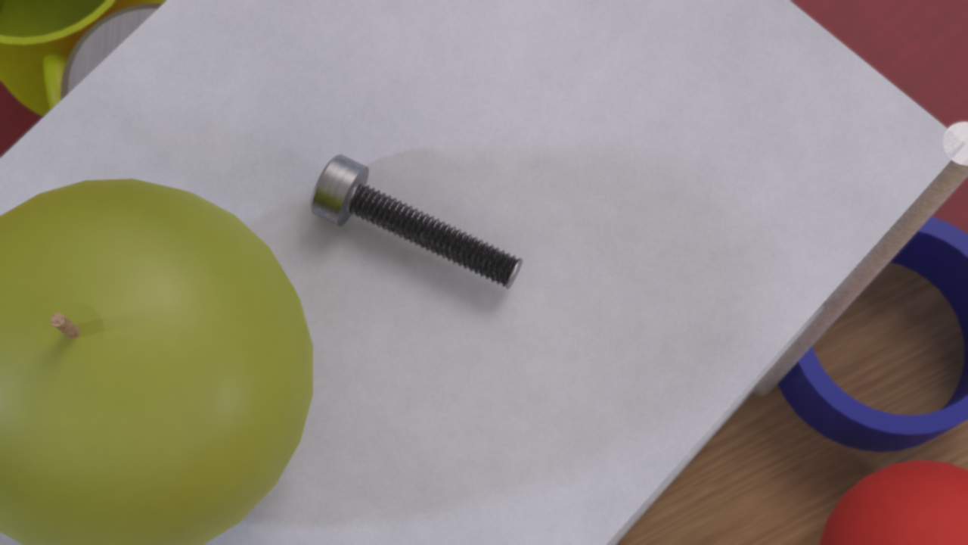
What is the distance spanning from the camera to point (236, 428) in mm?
291

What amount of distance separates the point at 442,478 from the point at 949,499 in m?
0.293

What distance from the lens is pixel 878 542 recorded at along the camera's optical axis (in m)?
0.571

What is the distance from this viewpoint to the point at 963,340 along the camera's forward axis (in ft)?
2.163

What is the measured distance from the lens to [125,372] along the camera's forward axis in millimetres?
281

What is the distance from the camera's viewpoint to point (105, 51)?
0.567 meters

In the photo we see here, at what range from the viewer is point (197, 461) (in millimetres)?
287

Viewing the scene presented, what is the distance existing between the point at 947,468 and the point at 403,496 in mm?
313

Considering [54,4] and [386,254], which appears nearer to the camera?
[386,254]

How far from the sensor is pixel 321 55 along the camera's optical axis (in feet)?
1.222

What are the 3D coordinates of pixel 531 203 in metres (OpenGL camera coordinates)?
(0.011, 0.016, -0.362)

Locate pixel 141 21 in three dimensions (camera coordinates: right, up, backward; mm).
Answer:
(-126, 92, -570)

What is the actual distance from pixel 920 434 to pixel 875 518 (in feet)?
0.155

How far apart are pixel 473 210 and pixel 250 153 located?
55mm

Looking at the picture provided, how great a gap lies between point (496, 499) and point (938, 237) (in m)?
0.337

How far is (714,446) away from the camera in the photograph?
650 mm

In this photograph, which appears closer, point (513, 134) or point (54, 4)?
point (513, 134)

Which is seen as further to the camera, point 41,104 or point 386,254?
point 41,104

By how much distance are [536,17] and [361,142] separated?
53 millimetres

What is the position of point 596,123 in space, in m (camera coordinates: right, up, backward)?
(0.027, 0.035, -0.367)

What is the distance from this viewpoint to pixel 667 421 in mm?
349
